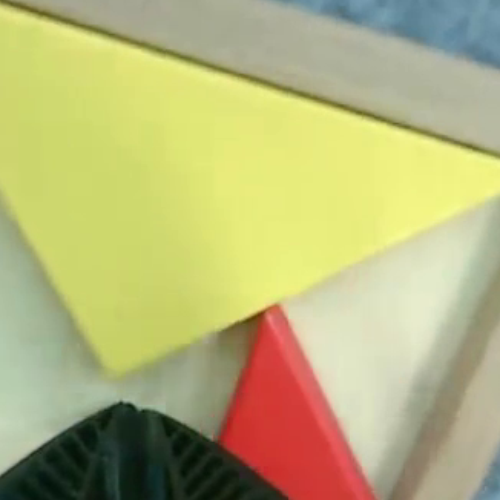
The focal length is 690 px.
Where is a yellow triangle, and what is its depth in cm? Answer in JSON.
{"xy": [181, 194], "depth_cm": 9.9}
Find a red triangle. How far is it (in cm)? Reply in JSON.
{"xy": [299, 451], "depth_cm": 11.1}
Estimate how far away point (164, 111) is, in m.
0.095
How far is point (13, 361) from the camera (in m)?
0.118
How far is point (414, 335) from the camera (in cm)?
11.2
